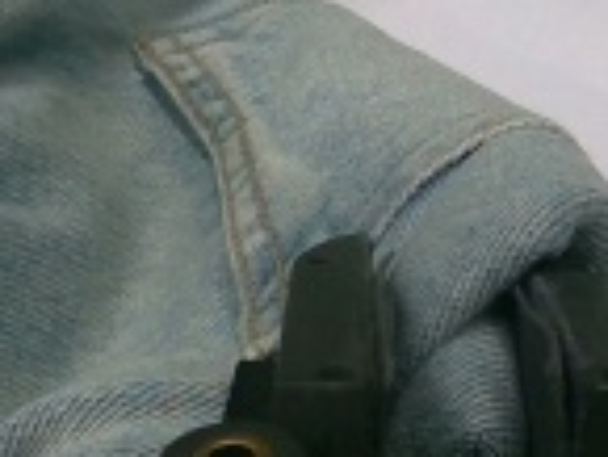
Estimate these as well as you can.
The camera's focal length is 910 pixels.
Q1. the depth at the spot at (x=211, y=295), in millimetres?
A1. 137 millimetres

Q2. Depth of the spot at (x=194, y=236) from the viewer, in millimetres?
A2. 149 millimetres

Q3. What is the distance between the spot at (x=450, y=283) and the spot at (x=526, y=153), measured point to point, in millimetres?
A3. 20 millimetres

Q4. Hey, which is nearer the camera, the spot at (x=35, y=366) or the spot at (x=572, y=224)?
A4. the spot at (x=572, y=224)

